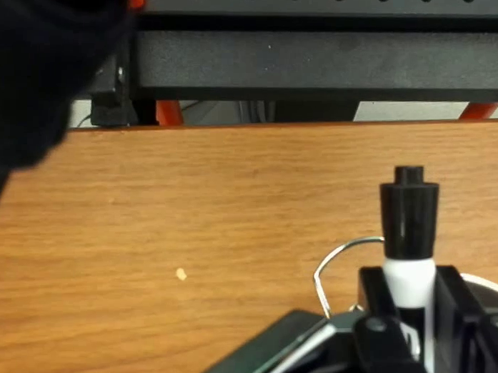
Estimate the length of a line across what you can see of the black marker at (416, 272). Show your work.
Physical span ≈ 1.6 cm
Endpoints: (384, 272), (435, 272)
Apparent span = 435 - 384 = 51 px
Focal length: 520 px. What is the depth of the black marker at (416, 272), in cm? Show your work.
Depth = focal length × physical span / apparent span = 520 × 1.6 / 51 = 16.3 cm
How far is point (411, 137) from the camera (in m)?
0.27
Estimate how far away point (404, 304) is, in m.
0.16
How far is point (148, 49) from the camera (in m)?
0.28
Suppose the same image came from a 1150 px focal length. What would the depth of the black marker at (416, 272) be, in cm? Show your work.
Depth = focal length × physical span / apparent span = 1150 × 1.6 / 51 = 36.1 cm
